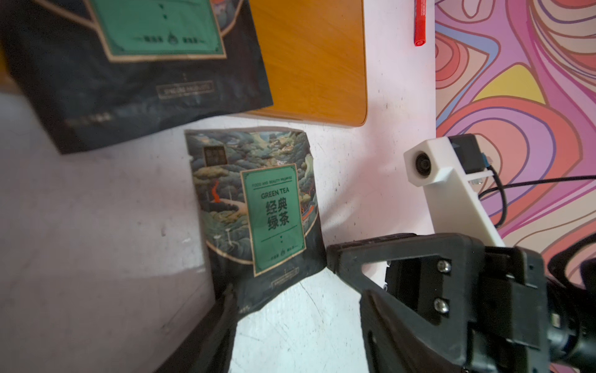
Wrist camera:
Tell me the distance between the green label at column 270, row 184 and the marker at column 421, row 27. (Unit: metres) Best guess: 0.384 metres.
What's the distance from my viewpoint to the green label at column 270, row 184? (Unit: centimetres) About 11.5 centimetres.
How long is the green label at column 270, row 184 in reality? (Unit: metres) Estimated 0.051 metres.
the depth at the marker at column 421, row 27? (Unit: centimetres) I'd say 33.3 centimetres.
